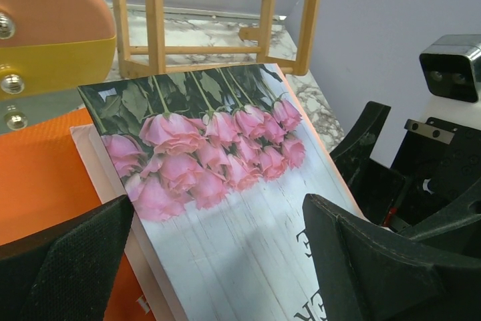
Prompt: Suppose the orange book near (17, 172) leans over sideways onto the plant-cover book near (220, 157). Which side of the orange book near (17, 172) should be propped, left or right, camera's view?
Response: Right.

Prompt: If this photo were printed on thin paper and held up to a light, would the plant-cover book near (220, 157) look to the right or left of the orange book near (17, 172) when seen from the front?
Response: Right.

